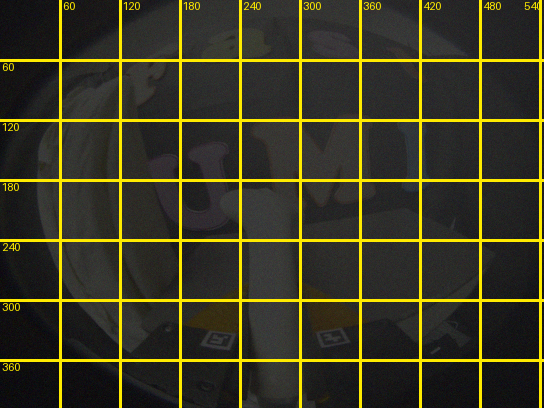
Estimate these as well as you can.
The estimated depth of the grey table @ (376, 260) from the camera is 247 mm.
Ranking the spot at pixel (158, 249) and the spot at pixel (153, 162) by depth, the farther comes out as the spot at pixel (153, 162).
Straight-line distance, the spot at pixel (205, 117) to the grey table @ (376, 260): 593 mm.
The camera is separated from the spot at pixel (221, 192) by 550 mm.
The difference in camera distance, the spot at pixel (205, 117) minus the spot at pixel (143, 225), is 251 mm.
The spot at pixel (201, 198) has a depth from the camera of 560 mm.
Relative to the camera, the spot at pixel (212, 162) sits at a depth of 517 mm.
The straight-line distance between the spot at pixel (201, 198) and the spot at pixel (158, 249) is 326 mm.
